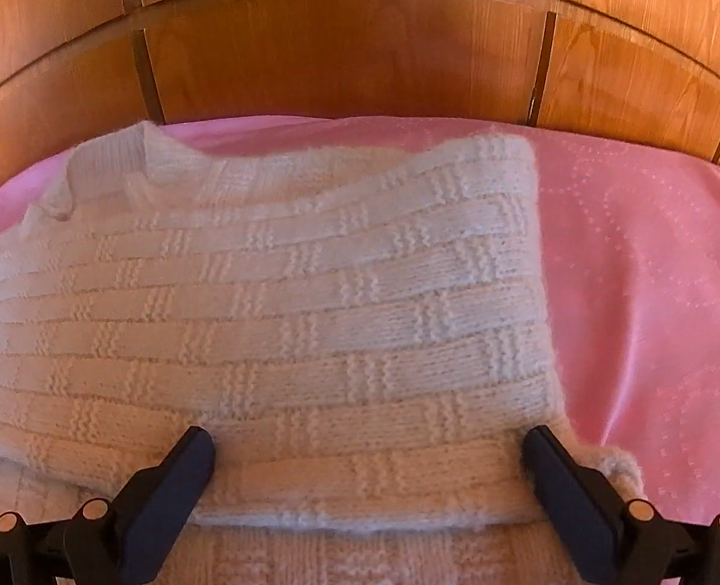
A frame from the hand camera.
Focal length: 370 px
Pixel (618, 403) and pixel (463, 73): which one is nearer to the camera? pixel (618, 403)
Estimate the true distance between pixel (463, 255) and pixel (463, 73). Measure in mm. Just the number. 279
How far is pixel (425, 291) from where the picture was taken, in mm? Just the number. 129
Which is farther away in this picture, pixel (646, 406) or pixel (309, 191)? pixel (309, 191)
